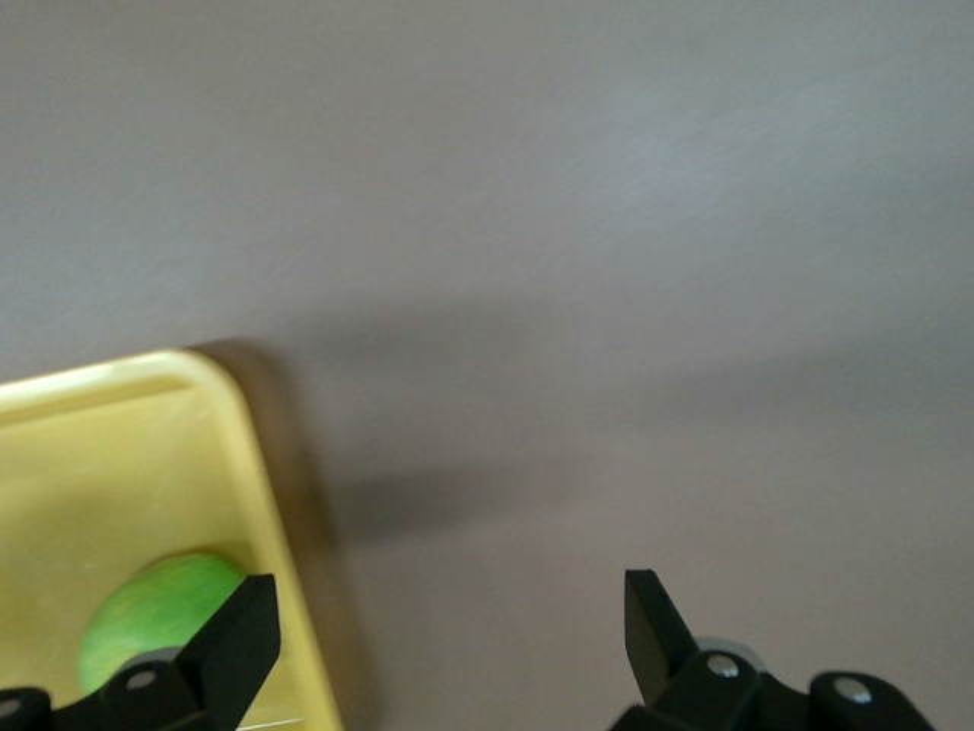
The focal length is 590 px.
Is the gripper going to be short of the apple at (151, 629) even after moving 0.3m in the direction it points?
no
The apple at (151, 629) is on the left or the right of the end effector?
left
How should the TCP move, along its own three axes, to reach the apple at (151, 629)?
left: 0.149m, down: 0.077m and forward: 0.105m
